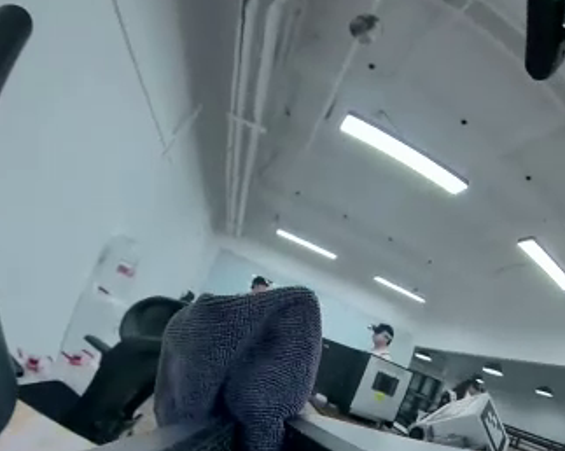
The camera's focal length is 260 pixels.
What distance separates the nubby dark-blue cloth at (245, 376) from the spot at (396, 179)? Answer in feet. Roughly is fine. Write numbers in words. thirteen feet
Check if the nubby dark-blue cloth at (245, 376) is closer to camera than the spot at (366, 408). True or false? true
Determine the additional camera distance of the spot at (265, 250) over the spot at (25, 245). Answer in feet. Roughly is fine. Write numbers in words. fourteen feet
Is the spot at (396, 179) less than 5.9 feet from the camera? True or false? false
I'd like the distance from the camera to the spot at (263, 175). Answer in feet. Roughly is fine. Write numbers in words. sixteen feet
Given the spot at (137, 369) and the spot at (317, 261), return the one farther from the camera. the spot at (317, 261)
The spot at (265, 250) and the spot at (25, 245): distance? Answer in feet. Roughly is fine. Write numbers in words. fifteen feet
